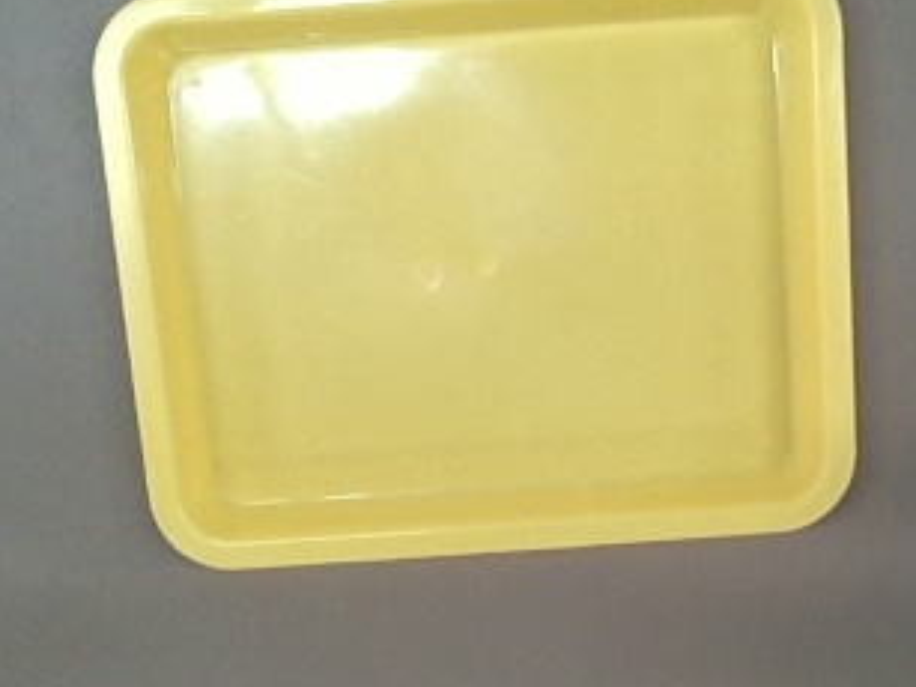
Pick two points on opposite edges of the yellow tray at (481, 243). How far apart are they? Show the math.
Physical span ≈ 33.3 cm
Edge pixels: (122, 285), (845, 233)
Span in the image = √((845 − 122)² + (285 − 233)²) = 725 px
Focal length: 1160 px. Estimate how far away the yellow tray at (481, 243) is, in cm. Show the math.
Distance = focal length × physical span ÷ span in the image = 1160 × 33.3 ÷ 725 = 53.3 cm
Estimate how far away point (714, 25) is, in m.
0.54
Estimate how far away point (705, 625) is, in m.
0.58
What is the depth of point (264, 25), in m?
0.52
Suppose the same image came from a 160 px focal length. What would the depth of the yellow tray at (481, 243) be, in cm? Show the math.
Distance = focal length × physical span ÷ span in the image = 160 × 33.3 ÷ 725 = 7.3 cm
